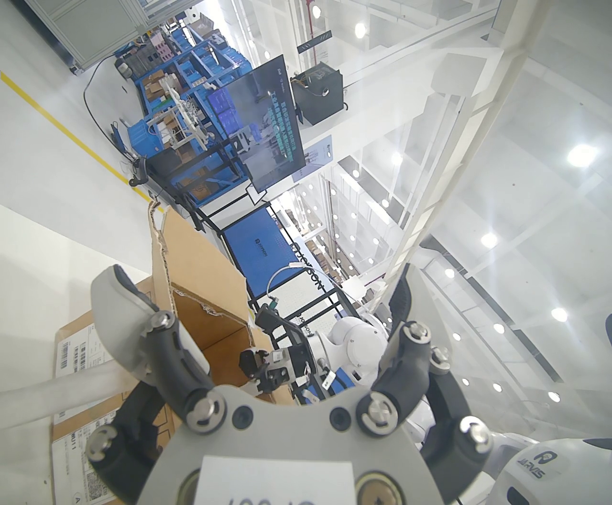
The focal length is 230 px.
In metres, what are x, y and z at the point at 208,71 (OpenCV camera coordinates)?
(-1.560, -3.429, 4.058)

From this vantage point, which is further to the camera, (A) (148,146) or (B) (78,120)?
(A) (148,146)

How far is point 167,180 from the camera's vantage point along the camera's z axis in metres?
2.564

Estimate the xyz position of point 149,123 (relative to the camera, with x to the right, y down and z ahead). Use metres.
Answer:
(-1.906, -1.790, 2.940)

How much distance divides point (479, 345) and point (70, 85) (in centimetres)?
896.2

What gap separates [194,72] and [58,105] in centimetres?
370.1

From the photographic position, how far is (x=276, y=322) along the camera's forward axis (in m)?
0.390

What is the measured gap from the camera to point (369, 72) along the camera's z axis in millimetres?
3348

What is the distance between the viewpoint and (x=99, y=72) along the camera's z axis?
2.783 m

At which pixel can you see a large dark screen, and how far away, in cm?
(270, 125), 259.1 cm

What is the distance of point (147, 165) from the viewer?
227.2cm

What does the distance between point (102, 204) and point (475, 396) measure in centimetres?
910.6

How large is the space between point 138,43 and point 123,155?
4.386 m

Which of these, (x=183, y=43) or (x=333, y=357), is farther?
(x=183, y=43)

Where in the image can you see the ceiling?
(526,144)

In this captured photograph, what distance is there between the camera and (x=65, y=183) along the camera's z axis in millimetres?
1294

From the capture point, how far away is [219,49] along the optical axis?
14.559ft

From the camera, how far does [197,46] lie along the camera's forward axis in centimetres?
455.4

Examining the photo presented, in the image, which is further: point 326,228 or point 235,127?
point 326,228
